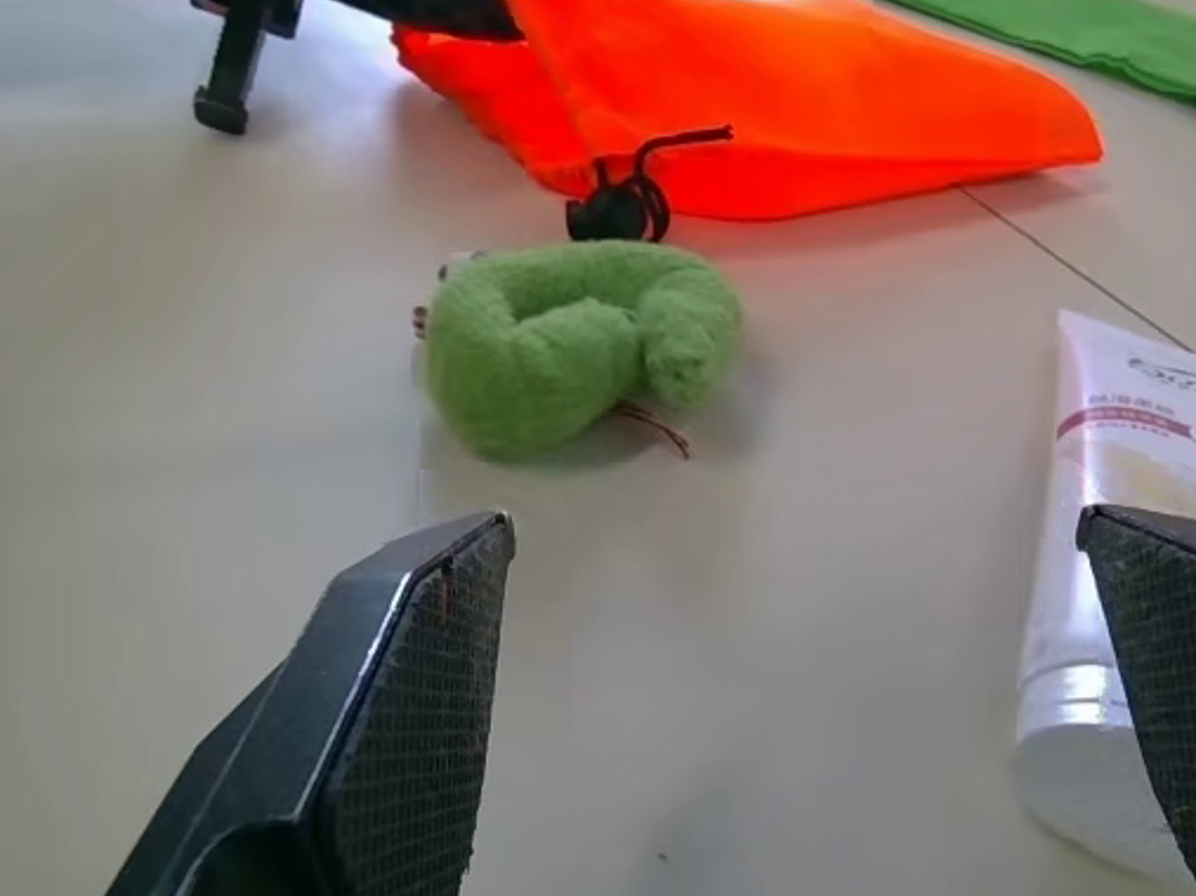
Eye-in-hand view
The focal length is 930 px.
The maximum extent of the green fuzzy ball is roughly 7.1 cm.
The green fuzzy ball appears at a camera distance of 19.5 cm.
